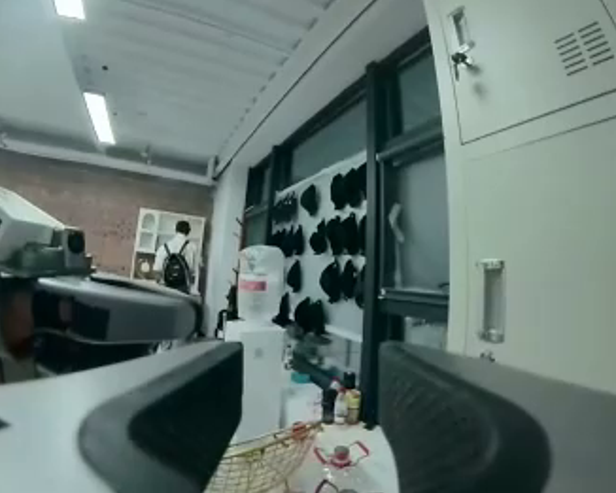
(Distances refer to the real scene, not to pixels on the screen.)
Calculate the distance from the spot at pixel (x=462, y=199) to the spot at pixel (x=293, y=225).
2.30 metres
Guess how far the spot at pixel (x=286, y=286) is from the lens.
2.70 metres
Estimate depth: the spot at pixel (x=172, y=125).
3.34 metres
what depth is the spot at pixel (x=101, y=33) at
1.63 metres
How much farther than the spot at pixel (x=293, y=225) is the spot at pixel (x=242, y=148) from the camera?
0.65 metres
